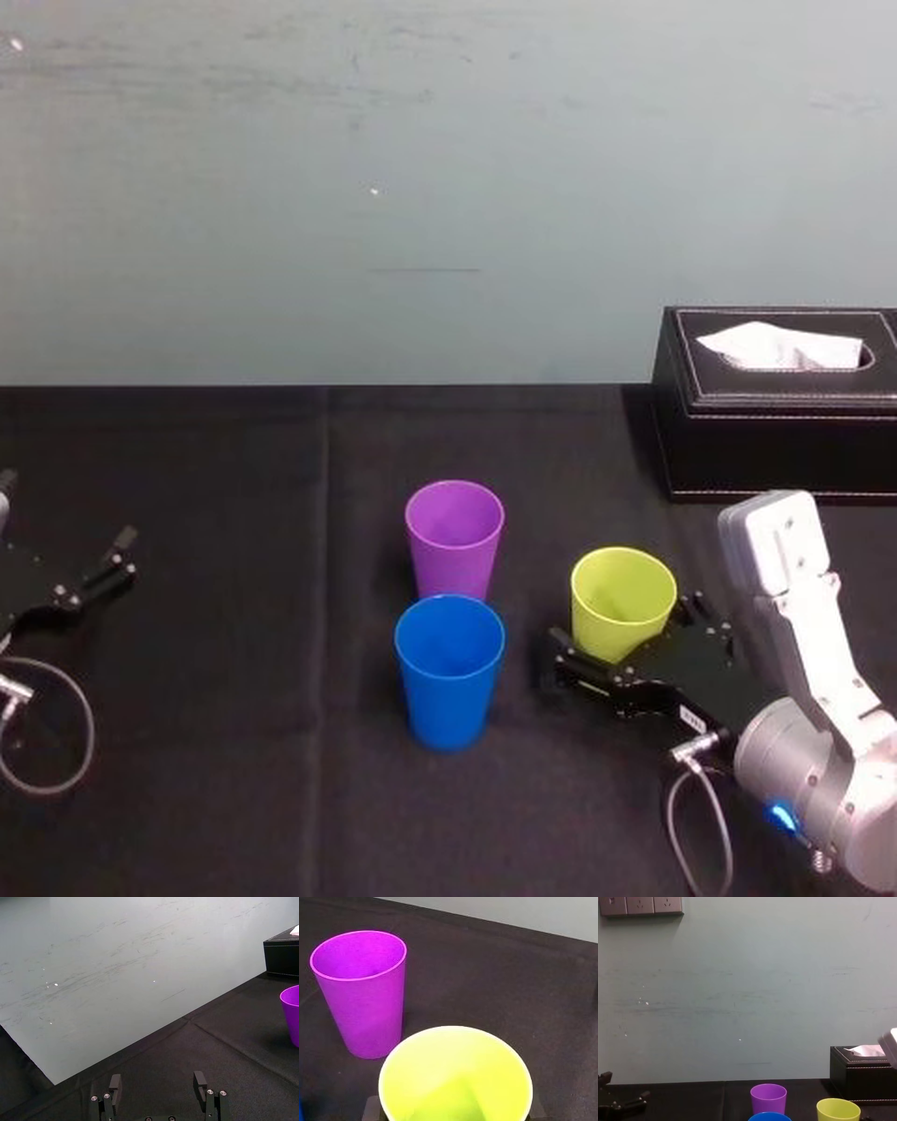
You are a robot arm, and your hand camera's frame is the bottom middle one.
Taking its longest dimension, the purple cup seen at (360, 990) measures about 9.4 centimetres.
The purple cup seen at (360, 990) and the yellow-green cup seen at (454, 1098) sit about 8.4 centimetres from each other.
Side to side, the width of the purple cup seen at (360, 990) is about 5.4 centimetres.
